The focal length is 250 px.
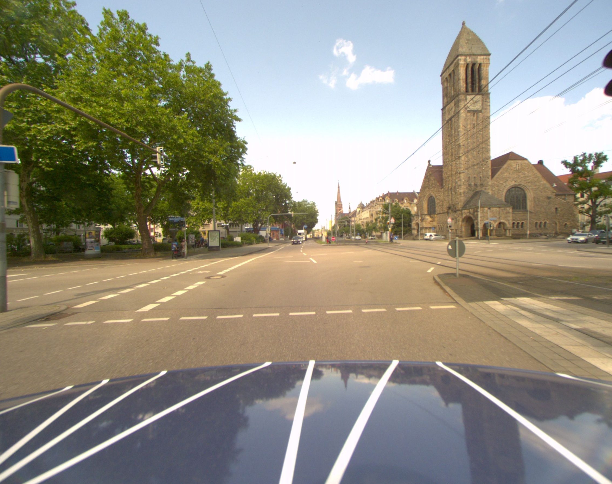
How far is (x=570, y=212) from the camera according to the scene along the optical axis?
5643 centimetres

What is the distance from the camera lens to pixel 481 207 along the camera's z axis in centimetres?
4845

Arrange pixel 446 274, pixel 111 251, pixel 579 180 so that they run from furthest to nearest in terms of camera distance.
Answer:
pixel 579 180, pixel 111 251, pixel 446 274

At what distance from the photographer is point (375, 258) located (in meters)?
15.9

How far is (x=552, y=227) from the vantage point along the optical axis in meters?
55.5

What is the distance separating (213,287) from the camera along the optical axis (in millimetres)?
8253

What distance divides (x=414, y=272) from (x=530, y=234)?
2595 inches

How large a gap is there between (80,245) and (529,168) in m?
85.3

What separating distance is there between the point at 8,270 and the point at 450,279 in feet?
85.3

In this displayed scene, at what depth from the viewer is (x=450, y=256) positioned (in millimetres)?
7427

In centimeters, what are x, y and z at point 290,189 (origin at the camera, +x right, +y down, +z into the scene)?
(-441, -1529, 7174)

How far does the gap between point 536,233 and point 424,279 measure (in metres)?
67.7

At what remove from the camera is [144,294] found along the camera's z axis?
7788mm

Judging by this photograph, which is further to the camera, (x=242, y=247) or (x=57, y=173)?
(x=242, y=247)

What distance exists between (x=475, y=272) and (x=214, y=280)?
1023cm

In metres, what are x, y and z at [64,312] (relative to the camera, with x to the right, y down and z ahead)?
(-5.82, 1.70, 6.16)

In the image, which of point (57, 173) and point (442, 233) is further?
point (442, 233)

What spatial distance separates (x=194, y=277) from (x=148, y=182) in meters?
25.3

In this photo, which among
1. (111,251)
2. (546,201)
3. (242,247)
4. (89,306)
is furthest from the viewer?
(546,201)

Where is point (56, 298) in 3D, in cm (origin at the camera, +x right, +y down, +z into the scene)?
(-758, 170, 774)

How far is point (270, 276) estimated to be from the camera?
9.96 m

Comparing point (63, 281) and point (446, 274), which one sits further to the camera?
point (63, 281)

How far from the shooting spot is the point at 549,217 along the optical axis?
5554 centimetres
